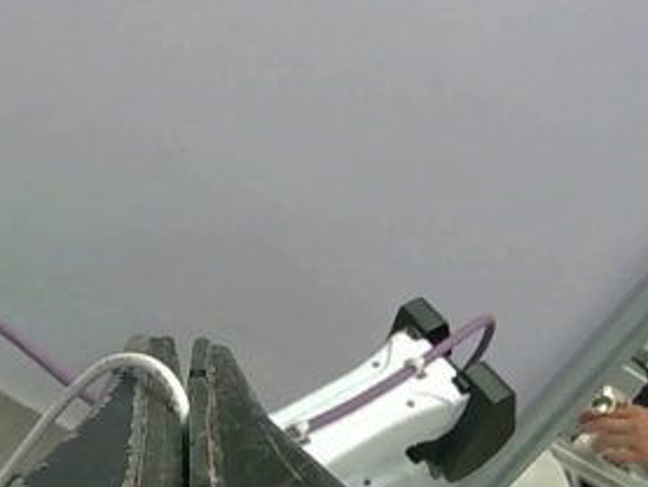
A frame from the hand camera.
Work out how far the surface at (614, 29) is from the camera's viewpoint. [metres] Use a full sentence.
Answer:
From the viewpoint of this photo, the surface at (614, 29) is 0.759 m away.
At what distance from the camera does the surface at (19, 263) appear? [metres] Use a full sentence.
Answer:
The camera is separated from the surface at (19, 263) by 0.903 m.
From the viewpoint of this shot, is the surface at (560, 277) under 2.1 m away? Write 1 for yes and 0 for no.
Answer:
1
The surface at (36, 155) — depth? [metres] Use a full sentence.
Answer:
The camera sees the surface at (36, 155) at a depth of 0.852 m.
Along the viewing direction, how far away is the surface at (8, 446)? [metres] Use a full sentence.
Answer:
The depth at the surface at (8, 446) is 0.859 m.
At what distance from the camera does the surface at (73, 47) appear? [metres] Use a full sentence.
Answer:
The range from the camera to the surface at (73, 47) is 0.804 m.
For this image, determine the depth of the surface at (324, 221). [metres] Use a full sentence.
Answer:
The distance from the camera to the surface at (324, 221) is 0.853 m.
